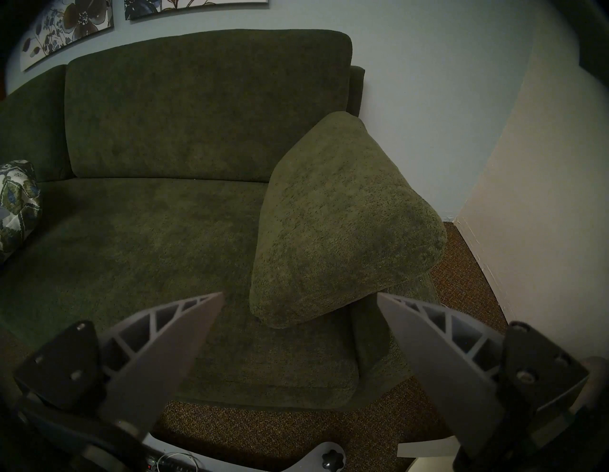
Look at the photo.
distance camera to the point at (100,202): 61.1 cm
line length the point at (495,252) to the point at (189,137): 150.7 cm
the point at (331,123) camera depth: 50.5 cm
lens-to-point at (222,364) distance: 35.8 cm
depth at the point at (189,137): 65.8 cm
